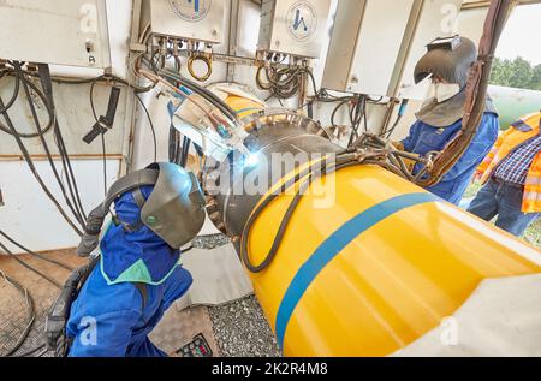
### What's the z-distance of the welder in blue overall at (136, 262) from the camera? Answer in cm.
Roughly 117.8 centimeters

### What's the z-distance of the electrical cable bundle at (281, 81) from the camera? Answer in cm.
Roughly 244.7 centimeters

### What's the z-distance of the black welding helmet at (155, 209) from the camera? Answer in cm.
Roughly 111.7 centimeters

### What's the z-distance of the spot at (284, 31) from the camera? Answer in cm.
Roughly 196.0 centimeters

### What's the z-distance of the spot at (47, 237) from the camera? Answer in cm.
Roughly 228.8 centimeters

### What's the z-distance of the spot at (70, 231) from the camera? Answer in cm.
Roughly 233.6 centimeters

